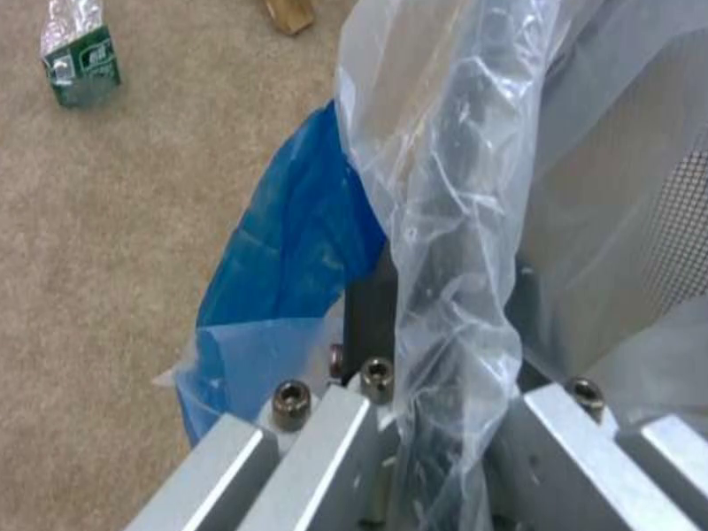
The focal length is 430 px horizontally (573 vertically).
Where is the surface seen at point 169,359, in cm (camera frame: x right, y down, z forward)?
(-18.9, 7.3, 44.5)

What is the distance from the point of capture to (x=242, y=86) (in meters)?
0.582

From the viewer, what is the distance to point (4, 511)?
15.15 inches

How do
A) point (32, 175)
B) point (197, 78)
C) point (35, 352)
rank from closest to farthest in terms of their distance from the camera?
point (35, 352), point (32, 175), point (197, 78)

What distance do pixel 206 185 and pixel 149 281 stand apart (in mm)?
109

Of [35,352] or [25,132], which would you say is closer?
[35,352]

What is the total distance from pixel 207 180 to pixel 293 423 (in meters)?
0.475

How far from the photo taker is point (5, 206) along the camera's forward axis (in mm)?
492

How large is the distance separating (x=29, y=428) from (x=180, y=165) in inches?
10.20

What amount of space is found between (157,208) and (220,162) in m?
0.085

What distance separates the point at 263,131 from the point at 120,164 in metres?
0.172

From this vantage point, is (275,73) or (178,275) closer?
(178,275)

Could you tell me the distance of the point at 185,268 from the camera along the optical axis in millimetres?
485

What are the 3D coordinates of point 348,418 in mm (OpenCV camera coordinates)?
(-1, 22, 84)

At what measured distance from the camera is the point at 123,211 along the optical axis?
503mm

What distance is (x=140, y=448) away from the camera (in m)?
0.415

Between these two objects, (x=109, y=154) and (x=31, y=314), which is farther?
(x=109, y=154)

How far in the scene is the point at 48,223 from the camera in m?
0.490

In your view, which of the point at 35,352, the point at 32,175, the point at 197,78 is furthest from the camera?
the point at 197,78

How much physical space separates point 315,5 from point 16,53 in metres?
0.399

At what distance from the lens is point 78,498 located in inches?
15.51

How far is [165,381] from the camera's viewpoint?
1.425 feet

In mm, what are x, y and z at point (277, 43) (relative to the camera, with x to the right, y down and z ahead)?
(-108, -234, 613)
